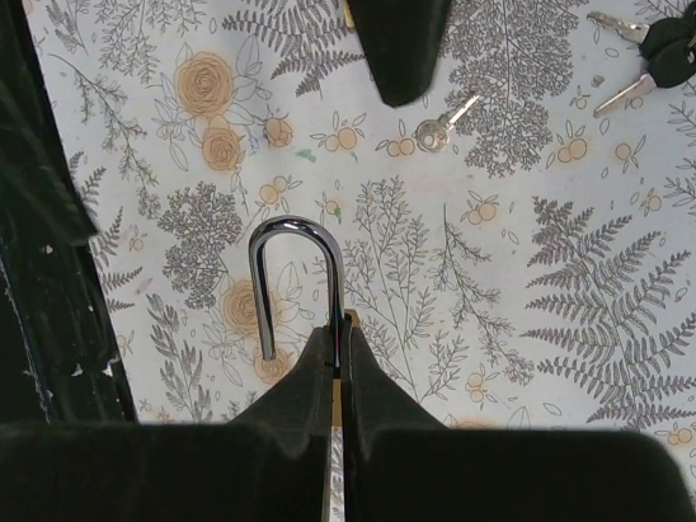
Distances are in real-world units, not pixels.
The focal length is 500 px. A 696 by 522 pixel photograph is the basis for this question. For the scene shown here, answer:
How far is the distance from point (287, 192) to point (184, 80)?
98 mm

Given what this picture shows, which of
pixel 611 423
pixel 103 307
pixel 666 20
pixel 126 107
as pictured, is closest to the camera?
pixel 666 20

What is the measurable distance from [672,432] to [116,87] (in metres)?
0.411

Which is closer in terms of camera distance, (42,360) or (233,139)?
(233,139)

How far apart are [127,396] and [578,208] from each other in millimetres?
333

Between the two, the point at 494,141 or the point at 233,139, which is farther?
the point at 233,139

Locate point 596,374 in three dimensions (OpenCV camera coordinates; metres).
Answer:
(0.149, 0.068, 0.297)

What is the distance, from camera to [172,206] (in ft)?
1.095

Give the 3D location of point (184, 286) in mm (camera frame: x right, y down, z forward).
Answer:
(-112, 17, 340)

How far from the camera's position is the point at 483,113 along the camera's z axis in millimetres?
289

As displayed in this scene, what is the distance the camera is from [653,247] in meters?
0.281

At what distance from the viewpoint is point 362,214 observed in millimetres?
310

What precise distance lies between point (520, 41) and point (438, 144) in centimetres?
7.0

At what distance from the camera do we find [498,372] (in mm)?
308

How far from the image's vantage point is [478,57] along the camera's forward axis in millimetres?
285

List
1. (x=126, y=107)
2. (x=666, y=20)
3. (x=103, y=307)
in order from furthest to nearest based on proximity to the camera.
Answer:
(x=103, y=307), (x=126, y=107), (x=666, y=20)

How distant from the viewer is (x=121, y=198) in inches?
13.39

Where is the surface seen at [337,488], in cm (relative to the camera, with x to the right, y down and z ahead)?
(-0.2, 4.0, 8.5)

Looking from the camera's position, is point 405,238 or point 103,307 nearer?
point 405,238

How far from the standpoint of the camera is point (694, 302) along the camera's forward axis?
0.923ft

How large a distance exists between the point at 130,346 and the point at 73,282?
6.4 cm

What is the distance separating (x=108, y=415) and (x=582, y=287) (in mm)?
344

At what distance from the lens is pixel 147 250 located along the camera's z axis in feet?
1.122
